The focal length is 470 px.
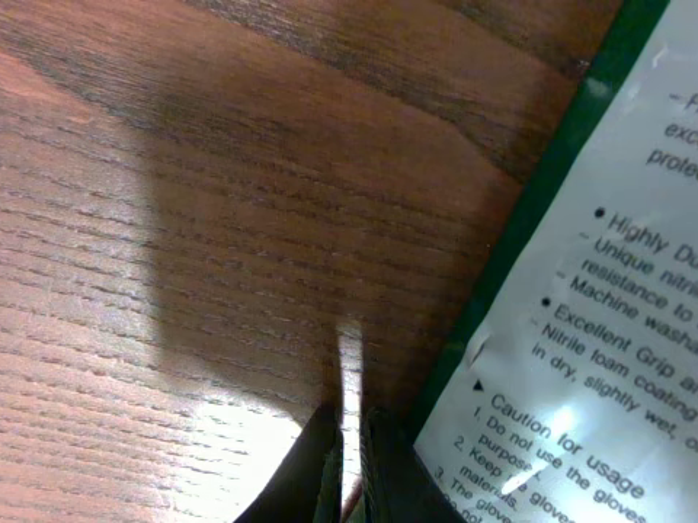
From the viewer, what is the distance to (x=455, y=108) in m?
0.075

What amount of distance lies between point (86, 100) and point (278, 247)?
37 millimetres

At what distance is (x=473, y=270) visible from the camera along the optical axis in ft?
0.279

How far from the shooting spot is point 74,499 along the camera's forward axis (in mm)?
95

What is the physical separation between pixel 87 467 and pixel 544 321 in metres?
0.090

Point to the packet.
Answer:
(665, 292)

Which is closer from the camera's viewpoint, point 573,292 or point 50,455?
point 573,292

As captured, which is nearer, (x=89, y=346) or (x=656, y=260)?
(x=656, y=260)

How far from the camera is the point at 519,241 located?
0.253 ft

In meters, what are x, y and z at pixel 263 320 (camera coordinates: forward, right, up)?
(0.085, -0.015, -0.011)

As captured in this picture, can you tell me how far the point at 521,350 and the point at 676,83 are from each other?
4.3cm

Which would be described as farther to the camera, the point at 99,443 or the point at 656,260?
the point at 99,443

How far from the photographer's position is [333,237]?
3.18 inches

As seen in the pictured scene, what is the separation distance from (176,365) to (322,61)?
5.9 centimetres

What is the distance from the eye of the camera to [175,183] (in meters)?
0.076

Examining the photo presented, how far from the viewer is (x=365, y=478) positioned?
0.283 ft

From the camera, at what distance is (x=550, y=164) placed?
0.075 meters

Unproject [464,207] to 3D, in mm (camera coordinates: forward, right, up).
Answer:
(81, 20, 9)
